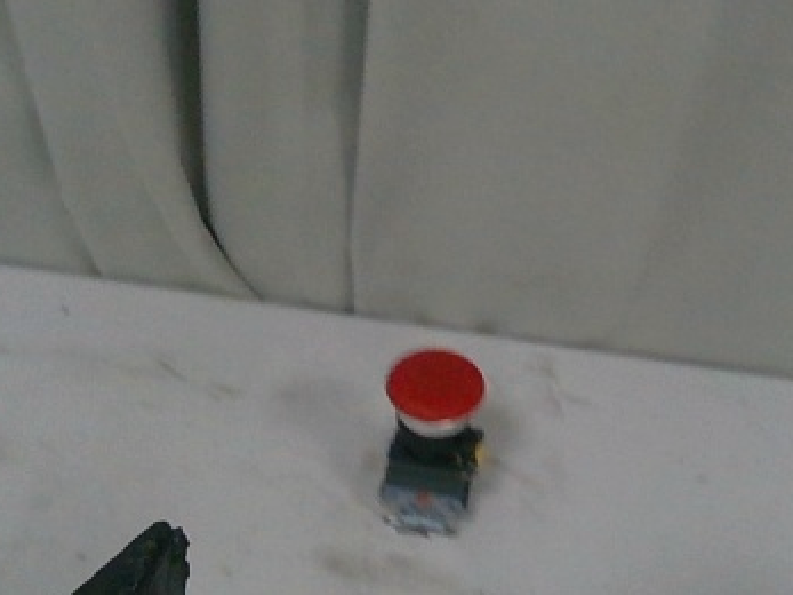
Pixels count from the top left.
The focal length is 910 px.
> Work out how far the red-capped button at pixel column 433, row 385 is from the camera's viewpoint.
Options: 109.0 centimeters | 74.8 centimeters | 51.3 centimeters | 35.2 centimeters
35.2 centimeters
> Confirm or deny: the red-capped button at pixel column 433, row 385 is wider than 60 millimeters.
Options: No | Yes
No
